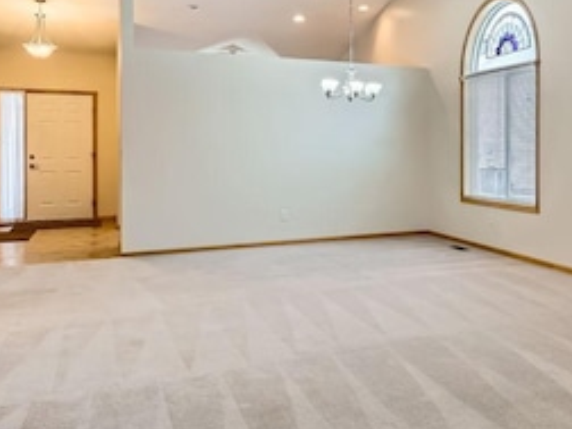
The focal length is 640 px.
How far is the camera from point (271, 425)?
297 centimetres

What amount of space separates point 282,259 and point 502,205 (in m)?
2.47

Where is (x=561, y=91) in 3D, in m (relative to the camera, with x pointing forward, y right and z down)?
(5.67, 2.65, -1.18)

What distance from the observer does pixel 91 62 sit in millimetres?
11642

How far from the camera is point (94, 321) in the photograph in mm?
4963

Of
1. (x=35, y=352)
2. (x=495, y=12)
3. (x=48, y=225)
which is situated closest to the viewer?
(x=35, y=352)

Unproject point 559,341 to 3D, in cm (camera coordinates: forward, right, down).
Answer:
(376, 170, 80)

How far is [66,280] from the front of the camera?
649 cm

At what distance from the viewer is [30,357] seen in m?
4.20

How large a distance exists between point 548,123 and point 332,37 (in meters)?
5.29

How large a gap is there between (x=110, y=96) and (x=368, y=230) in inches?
220

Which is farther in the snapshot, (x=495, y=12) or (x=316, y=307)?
(x=495, y=12)

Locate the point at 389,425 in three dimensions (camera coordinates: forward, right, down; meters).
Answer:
(2.86, 0.47, 0.92)

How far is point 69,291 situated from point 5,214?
6011mm

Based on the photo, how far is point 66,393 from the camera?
3.58 meters

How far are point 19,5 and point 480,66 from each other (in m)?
6.33

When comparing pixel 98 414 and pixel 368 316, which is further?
pixel 368 316

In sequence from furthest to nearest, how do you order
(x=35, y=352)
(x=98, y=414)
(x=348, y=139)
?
1. (x=348, y=139)
2. (x=35, y=352)
3. (x=98, y=414)

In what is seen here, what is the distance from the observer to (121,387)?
361 centimetres

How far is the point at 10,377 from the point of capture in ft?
12.7

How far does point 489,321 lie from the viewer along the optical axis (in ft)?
14.1

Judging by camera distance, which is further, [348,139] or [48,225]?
[48,225]

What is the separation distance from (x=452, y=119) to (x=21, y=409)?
5956 millimetres
